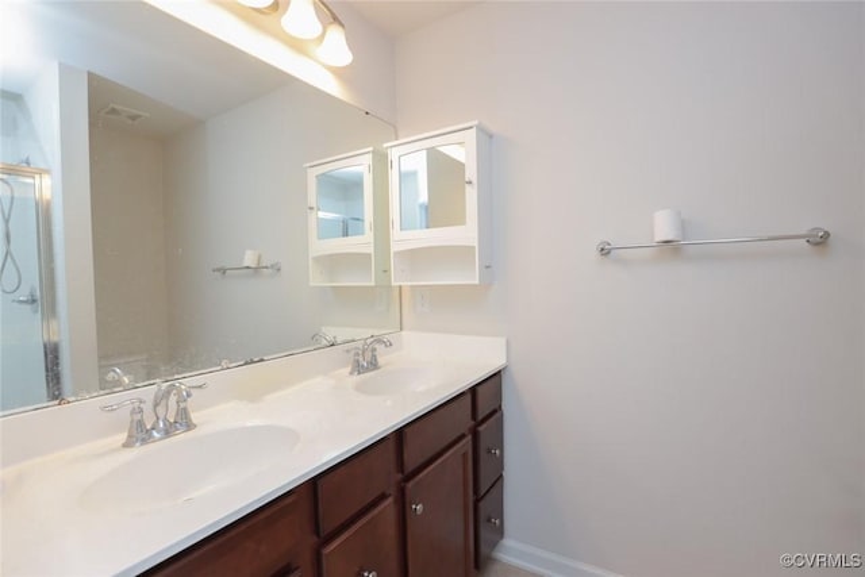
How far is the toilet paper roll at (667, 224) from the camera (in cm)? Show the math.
Edges: (667, 208), (667, 242)
Actual size ≈ 11.3 cm
Apparent size = 242 − 208 = 34 px
Focal length ≈ 390 px
Distance from the camera = focal length × actual size ÷ apparent size = 390 × 11.3 ÷ 34 = 129.6 cm
